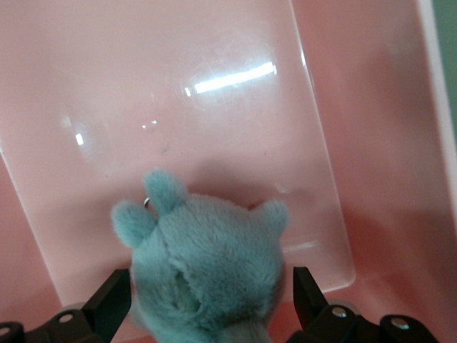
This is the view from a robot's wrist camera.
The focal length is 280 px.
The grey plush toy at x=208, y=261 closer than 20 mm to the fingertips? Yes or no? No
